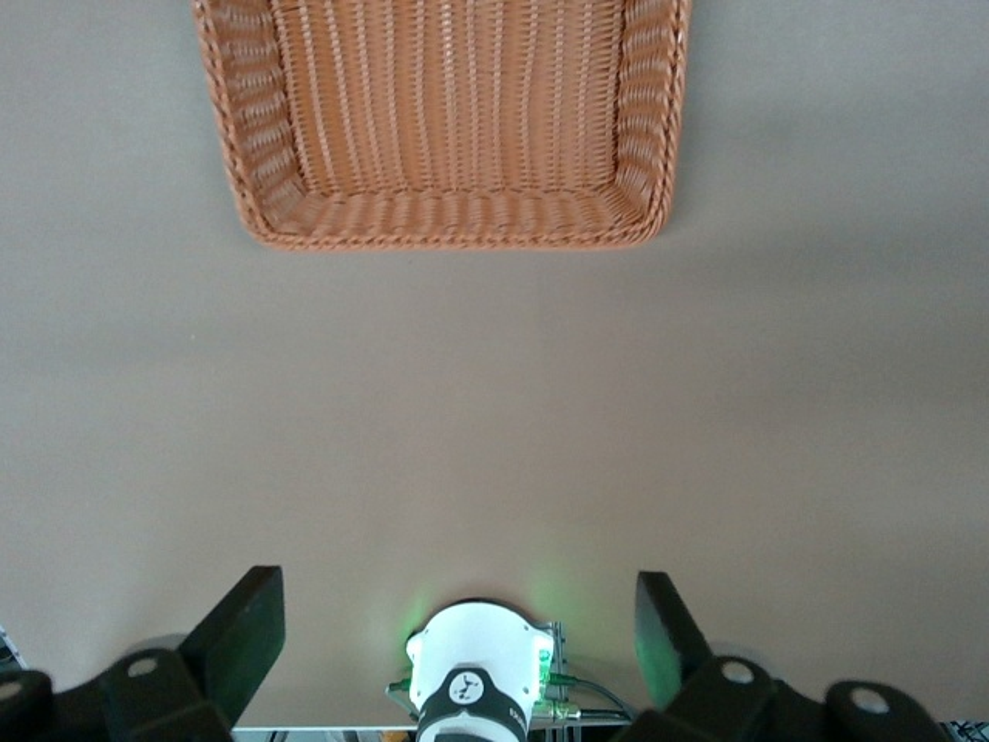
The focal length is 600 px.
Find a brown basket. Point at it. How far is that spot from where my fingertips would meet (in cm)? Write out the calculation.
Where the fingertips would meet: pixel (461, 604), depth ≈ 16.4 cm
Brown basket: pixel (382, 122), depth ≈ 49.7 cm
Ahead = object depth - fingertip depth = 49.7 - 16.4 = 33.3 cm
Right of the fingertips ≈ -8.7 cm
Down from the fingertips ≈ -27.5 cm
Distance = √(ahead² + right² + down²) = √(33.3² + (-8.7)² + (-27.5)²) = 44.1 cm
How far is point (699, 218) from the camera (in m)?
0.523
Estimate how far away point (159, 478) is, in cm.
67.2
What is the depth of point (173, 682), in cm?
10.3
